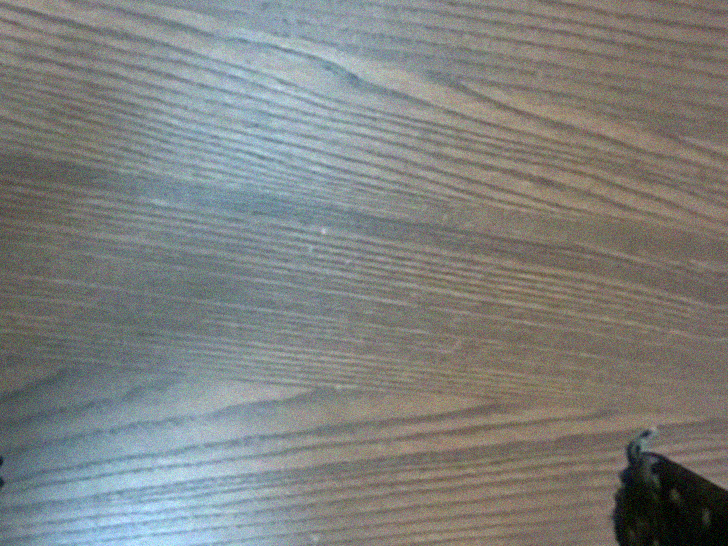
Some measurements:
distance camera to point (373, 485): 0.345m
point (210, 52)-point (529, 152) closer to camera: point (210, 52)
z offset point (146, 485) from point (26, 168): 0.043m
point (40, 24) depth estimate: 0.251m
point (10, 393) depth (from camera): 0.273m
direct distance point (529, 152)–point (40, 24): 0.240m
